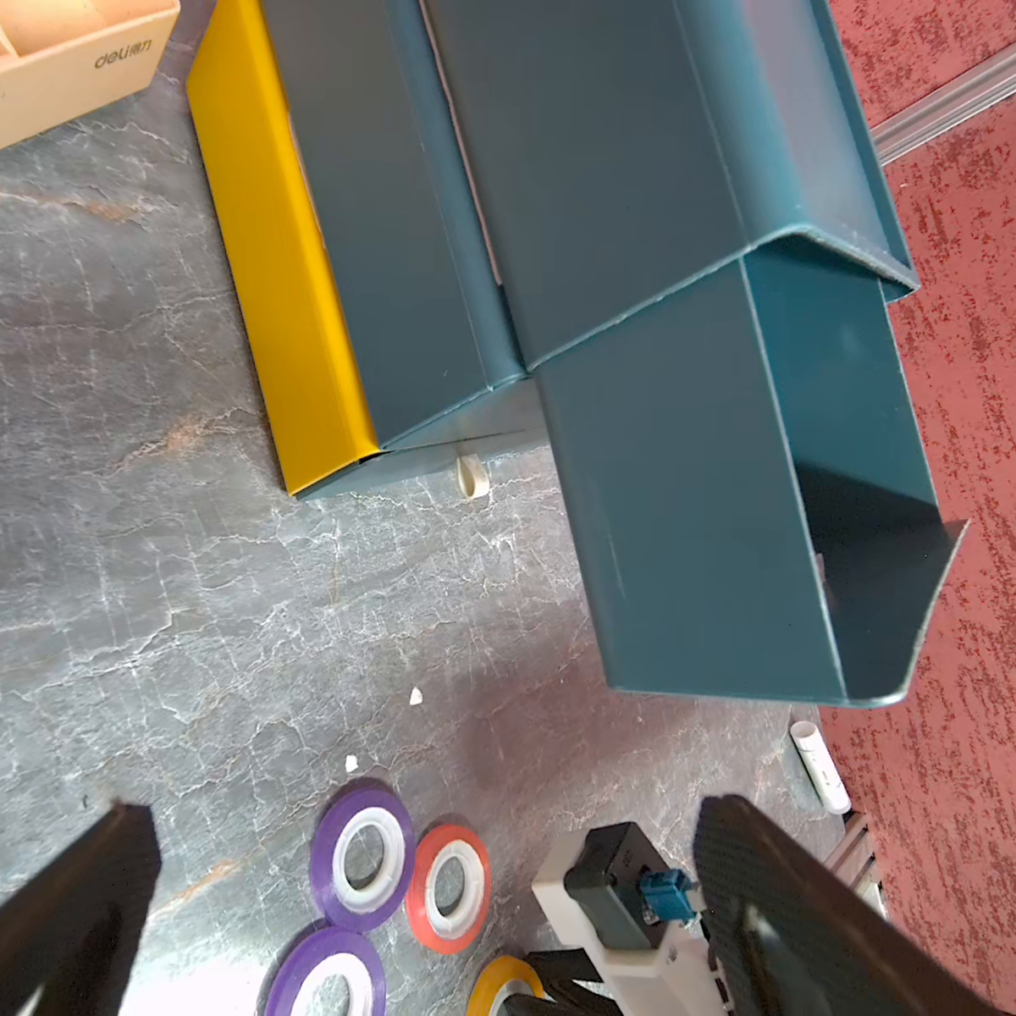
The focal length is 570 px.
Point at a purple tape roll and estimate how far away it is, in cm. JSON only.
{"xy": [369, 809], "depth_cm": 26.7}
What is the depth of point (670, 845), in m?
0.426
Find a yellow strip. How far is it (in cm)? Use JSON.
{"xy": [324, 435], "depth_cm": 24.1}
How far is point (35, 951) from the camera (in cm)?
6.7
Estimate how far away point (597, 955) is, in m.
0.224
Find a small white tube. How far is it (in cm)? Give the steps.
Pixel: (803, 731)
Edges: (799, 721), (842, 814)
Apparent size = sqrt((842 - 799)^2 + (814 - 721)^2) = 102 px
True size ≈ 10.4 cm
Depth = focal length * true size / apparent size = 570 * 10.4 / 102 = 58.1 cm
